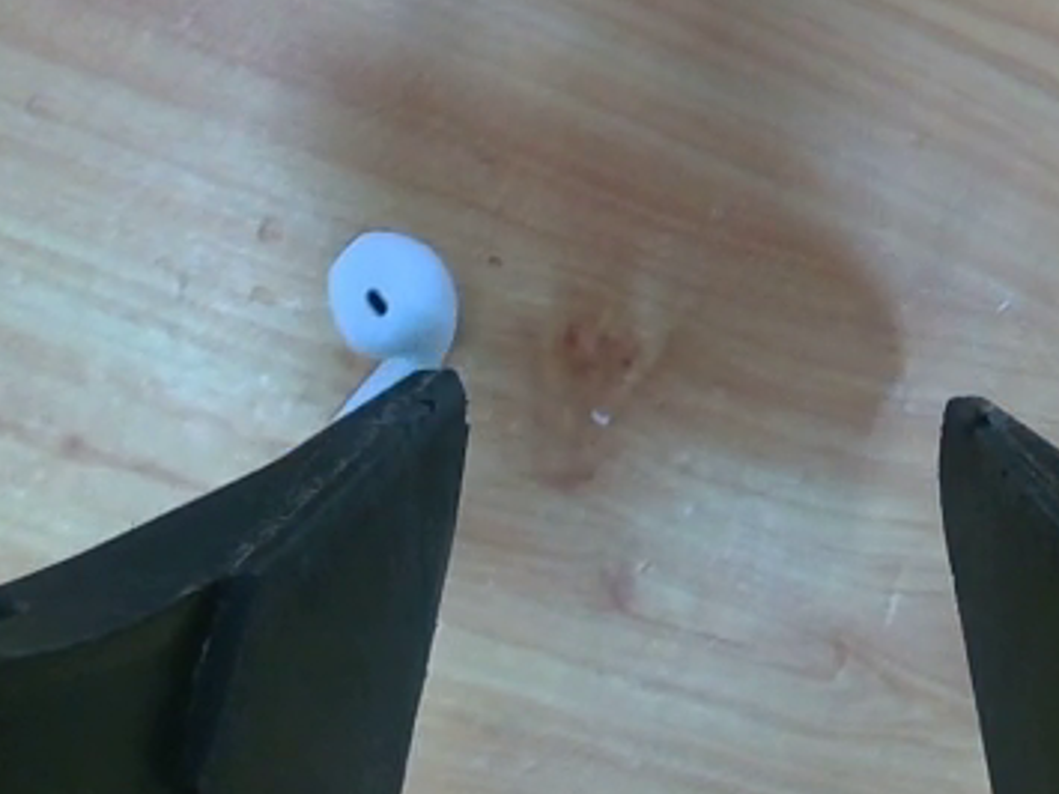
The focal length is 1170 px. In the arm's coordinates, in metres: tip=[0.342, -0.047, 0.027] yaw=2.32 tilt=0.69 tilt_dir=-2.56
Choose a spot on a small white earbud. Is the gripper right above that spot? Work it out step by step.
Small white earbud: pixel (392, 288)
Spot straight below the gripper: (680, 380)
Offset right in the image ~ -0.039 m
Offset up in the image ~ 0.014 m
Image right, in the arm's axes = (cos(yaw), sin(yaw)) = (cos(2.32), sin(2.32)) = (-0.681, 0.732)
Image up, in the arm's axes = (-sin(yaw), cos(yaw)) = (-0.732, -0.681)
Move = offset right * image right + offset up * image up = -0.039 * (-0.681, 0.732) + 0.014 * (-0.732, -0.681) = (0.016, -0.038) m
Target = tip + move = (0.342, -0.047) + (0.016, -0.038) = (0.358, -0.085) m
Length of the move = sqrt(0.016**2 + (-0.038)**2) = 0.041 m
Lined up (within 0.02 m)? 0.041 >= 0.02, so no
